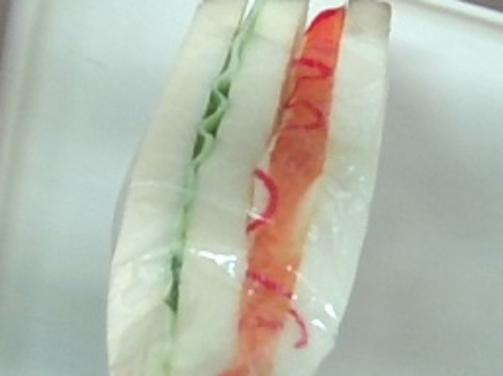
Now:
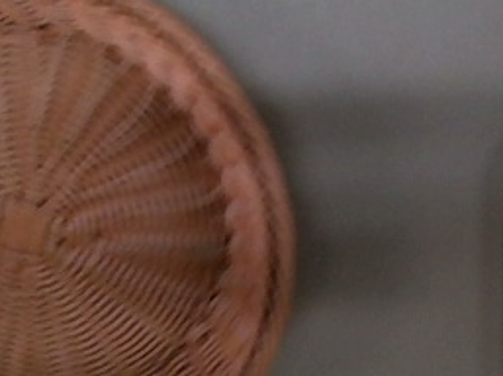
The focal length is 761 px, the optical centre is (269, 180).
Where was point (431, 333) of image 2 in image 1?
out of view
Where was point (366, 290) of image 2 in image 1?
out of view
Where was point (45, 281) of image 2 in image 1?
out of view
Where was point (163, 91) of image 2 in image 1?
out of view
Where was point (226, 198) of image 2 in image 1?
out of view
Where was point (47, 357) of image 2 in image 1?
out of view
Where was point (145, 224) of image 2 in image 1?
out of view
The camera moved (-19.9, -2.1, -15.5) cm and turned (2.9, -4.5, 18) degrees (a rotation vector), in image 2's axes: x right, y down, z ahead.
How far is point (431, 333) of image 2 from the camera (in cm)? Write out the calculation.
In image 1: out of view, so can't triangulate
Depth by eye ≈ 44.0 cm
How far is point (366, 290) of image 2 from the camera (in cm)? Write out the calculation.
In image 1: out of view, so can't triangulate
Depth by eye ≈ 43.6 cm
